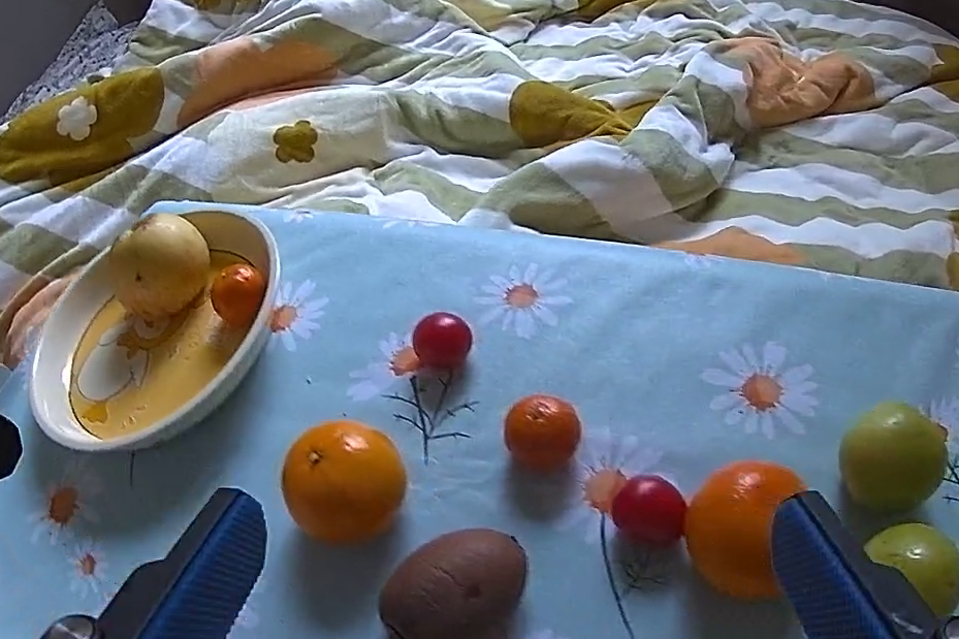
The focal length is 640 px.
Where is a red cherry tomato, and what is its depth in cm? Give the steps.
Position in the image: (645, 510)
Opposite edges: (638, 538), (664, 479)
Span in the image = √((664 - 638)² + (538 - 479)²) = 64 px
Actual span ≈ 2.8 cm
Distance = focal length × actual span / span in the image = 640 × 2.8 / 64 = 28.0 cm
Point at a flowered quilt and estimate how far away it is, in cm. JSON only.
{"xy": [542, 86], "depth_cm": 76.7}
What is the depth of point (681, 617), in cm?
24.5
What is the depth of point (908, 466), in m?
0.229
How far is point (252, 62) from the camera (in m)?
0.871
